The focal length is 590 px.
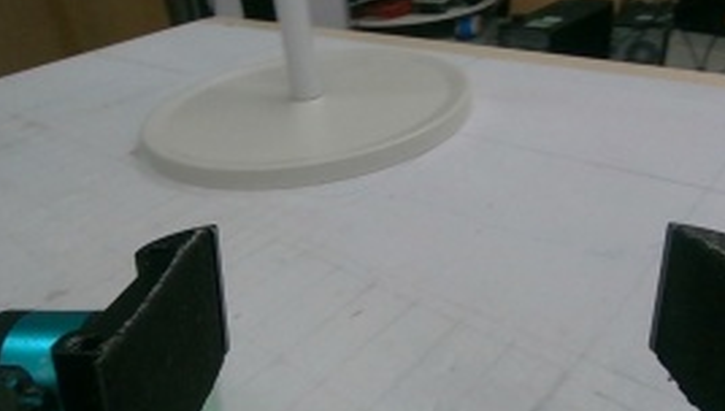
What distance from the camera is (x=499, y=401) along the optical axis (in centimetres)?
16.7

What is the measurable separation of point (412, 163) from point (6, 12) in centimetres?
187.3

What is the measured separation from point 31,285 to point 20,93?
33.9cm

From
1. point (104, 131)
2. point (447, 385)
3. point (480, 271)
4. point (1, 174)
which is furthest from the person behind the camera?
point (104, 131)

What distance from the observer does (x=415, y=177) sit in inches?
11.62

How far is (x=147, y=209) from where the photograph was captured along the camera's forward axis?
0.984ft

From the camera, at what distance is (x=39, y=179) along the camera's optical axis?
34.9 cm

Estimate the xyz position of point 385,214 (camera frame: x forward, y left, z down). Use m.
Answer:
(0.267, -0.011, 0.005)

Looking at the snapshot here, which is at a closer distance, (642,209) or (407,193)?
(642,209)

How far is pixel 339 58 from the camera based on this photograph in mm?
456

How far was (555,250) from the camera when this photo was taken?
0.228 metres

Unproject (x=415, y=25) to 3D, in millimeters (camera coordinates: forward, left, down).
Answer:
(3005, -267, -903)

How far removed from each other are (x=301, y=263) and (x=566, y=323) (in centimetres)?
10.6

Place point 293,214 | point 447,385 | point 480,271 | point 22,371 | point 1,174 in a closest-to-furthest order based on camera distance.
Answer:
point 22,371
point 447,385
point 480,271
point 293,214
point 1,174

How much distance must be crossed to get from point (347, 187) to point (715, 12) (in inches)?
112.87

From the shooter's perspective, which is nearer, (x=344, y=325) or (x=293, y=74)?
(x=344, y=325)

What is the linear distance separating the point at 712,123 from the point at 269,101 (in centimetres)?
26.0

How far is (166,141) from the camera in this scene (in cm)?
34.7

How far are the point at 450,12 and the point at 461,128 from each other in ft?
9.143

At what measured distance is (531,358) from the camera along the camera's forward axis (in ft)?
0.590

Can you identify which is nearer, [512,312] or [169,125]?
[512,312]

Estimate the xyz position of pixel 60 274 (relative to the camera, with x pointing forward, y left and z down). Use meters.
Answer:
(0.255, 0.130, 0.030)

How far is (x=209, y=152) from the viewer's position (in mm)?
324
